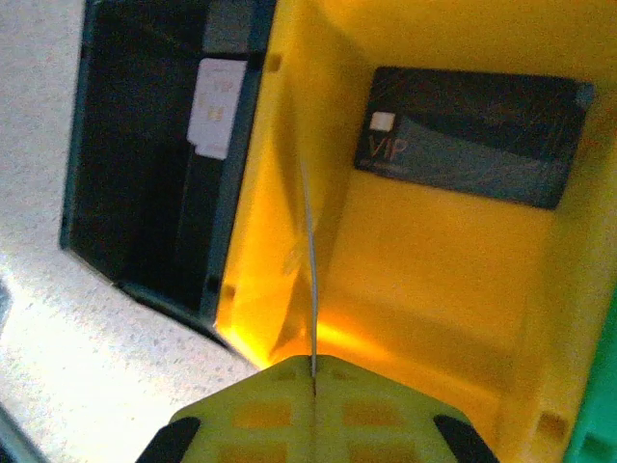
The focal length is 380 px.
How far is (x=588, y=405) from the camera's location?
3.74 inches

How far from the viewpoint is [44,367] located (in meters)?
0.37

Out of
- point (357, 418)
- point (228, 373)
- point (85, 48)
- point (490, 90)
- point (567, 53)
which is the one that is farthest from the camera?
point (228, 373)

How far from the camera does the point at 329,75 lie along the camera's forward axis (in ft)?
0.52

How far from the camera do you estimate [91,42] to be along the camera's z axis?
0.618 feet

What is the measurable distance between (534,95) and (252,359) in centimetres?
16.9

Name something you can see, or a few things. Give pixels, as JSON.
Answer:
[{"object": "credit card", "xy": [313, 289]}]

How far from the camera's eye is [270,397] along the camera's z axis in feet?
0.23

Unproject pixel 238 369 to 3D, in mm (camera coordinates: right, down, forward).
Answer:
(-48, 90, 252)

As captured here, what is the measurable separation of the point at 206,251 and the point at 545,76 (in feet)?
0.68

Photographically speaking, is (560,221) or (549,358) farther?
(560,221)

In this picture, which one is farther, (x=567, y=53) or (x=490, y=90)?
(x=490, y=90)

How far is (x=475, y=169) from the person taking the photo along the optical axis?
0.17 m

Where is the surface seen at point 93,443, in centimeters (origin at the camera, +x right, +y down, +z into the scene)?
(-19.6, 18.7, 33.6)

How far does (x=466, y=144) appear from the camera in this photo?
17.2cm

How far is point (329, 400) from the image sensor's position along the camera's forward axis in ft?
0.22

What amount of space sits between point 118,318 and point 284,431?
0.30 metres
